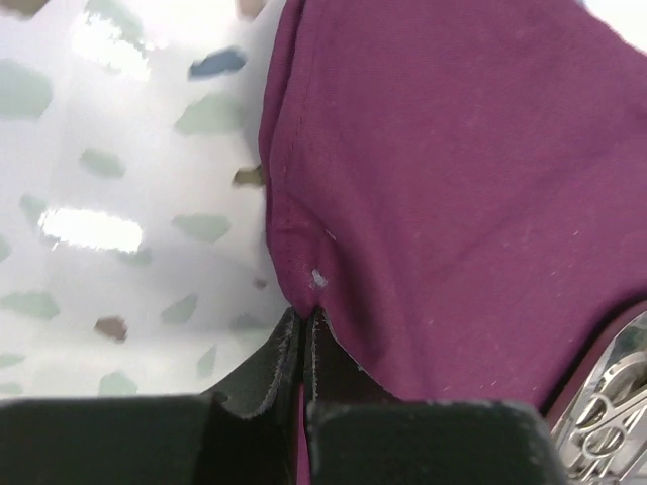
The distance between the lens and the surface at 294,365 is 9.2 centimetres.
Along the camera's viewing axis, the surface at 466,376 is 19.4 centimetres out.
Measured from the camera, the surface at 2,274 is 11.8 centimetres away.
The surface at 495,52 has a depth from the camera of 13.8 centimetres.
